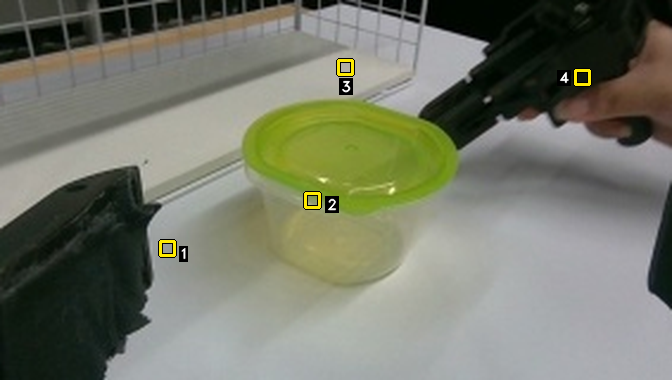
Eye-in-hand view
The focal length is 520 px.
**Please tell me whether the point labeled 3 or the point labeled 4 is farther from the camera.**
the point labeled 3

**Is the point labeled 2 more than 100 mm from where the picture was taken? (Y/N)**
Y

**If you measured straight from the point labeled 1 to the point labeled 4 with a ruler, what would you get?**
approximately 245 mm

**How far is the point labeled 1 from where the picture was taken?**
approximately 276 mm

